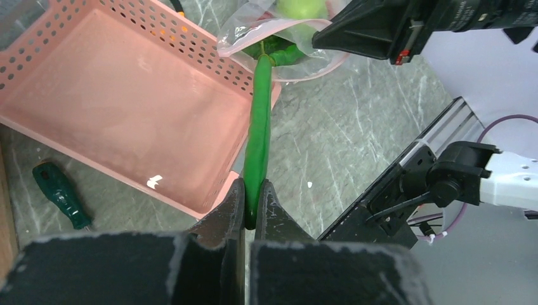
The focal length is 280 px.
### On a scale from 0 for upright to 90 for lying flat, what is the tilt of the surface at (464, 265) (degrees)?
about 90 degrees

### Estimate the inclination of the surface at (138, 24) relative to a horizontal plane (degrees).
about 85 degrees

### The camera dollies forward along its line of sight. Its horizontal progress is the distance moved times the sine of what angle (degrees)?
about 24 degrees

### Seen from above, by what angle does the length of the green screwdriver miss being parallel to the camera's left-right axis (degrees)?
about 53 degrees

